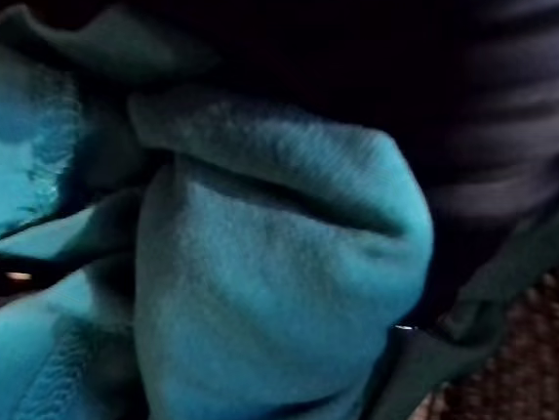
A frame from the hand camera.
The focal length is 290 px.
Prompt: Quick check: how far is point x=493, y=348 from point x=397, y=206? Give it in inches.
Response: Looks like 2.3in.

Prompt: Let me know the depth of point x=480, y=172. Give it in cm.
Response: About 6.1cm from the camera.

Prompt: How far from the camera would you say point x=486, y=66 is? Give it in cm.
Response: Somewhere near 5.3cm.

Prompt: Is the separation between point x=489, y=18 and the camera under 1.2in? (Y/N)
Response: N

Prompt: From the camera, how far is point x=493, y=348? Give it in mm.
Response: Looks like 79mm.

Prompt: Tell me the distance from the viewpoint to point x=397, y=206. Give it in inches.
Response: Maybe 2.1in.

